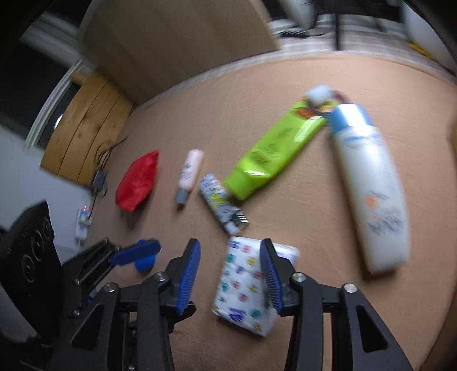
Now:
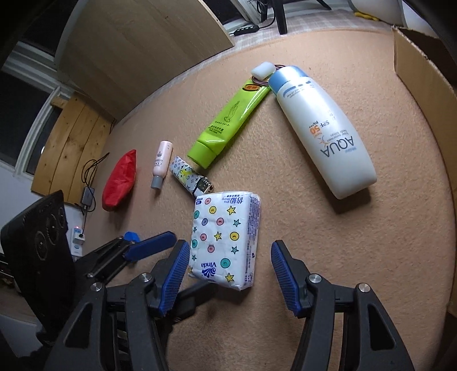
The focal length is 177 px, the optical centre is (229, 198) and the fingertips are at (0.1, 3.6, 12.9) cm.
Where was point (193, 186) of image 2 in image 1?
[226, 217]
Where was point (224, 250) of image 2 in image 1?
[256, 303]
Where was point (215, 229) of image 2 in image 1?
[250, 281]
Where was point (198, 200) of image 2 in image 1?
[235, 244]
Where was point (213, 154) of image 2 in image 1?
[254, 187]
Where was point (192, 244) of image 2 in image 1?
[222, 287]
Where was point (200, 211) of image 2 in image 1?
[235, 257]
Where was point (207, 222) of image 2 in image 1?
[243, 271]
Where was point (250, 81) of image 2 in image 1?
[302, 104]
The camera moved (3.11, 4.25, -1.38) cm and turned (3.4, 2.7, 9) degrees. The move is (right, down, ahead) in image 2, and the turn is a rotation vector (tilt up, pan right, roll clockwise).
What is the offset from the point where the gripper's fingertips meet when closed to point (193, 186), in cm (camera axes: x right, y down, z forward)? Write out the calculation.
Match in image 1: (226, 217)
Lens distortion: small
Without the rotation = (226, 217) rotated by (-3.4, -2.7, -9) degrees = (221, 229)
Shift in y = 229 - 186 = 43 px
Pixels from centre = 229 - 198 = 31 px
Depth = (focal length * move down - pixels from centre * move ahead) / shift = (177 * 4.25 - 31 * (-1.38)) / 43 = (752.25 - (-42.78)) / 43 = 795.03 / 43 = 18.5 cm
Right of the camera = (x - centre x) * depth / focal length = (193 - 229) * 18.5 / 177 = -3.8 cm
Down from the camera = (y - centre y) * depth / focal length = (186 - 198) * 18.5 / 177 = -1.3 cm
Offset = (right, down, depth) - fingertips = (-3.8, -1.3, 18.5) - (0.1, 3.6, 12.9) = (-3.9, -4.9, 5.6) cm
Between the fingers? no
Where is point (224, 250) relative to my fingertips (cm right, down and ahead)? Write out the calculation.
Match in image 1: (256, 303)
Lens distortion: too large to triangulate
Estimated depth ≈ 12.1 cm
Right of the camera ≈ -0.3 cm
Down from the camera ≈ 3.7 cm
Offset = (right, down, depth) - fingertips = (-0.3, 3.7, 12.1) - (0.1, 3.6, 12.9) = (-0.4, 0.1, -0.8) cm
Between the fingers? yes
